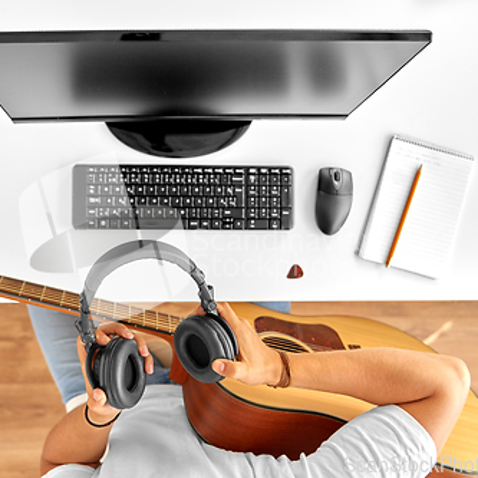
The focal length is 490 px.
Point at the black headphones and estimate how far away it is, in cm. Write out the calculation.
Location: (124, 352)
Opposite edges: (86, 353), (217, 306)
Size in the image = sqrt((217 - 86)^2 + (353 - 306)^2) = 139 px
Physical size ≈ 16.5 cm
Depth = focal length * physical size / size in the image = 490 * 16.5 / 139 = 58.2 cm
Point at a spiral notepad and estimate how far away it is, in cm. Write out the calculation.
Location: (422, 208)
Opposite edges: (401, 267), (434, 145)
Size in the image = sqrt((434 - 401)^2 + (267 - 145)^2) = 126 px
Physical size ≈ 20.1 cm
Depth = focal length * physical size / size in the image = 490 * 20.1 / 126 = 78.2 cm
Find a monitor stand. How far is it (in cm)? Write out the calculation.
Location: (178, 135)
Opposite edges: (114, 135), (241, 135)
Size in the image = 241 - 114 = 127 px
Physical size ≈ 19.5 cm
Depth = focal length * physical size / size in the image = 490 * 19.5 / 127 = 75.2 cm
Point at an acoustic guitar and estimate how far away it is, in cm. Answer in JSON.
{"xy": [228, 396], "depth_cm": 78.3}
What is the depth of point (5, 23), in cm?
71.6
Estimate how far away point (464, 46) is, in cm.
76.1
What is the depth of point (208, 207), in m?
0.76
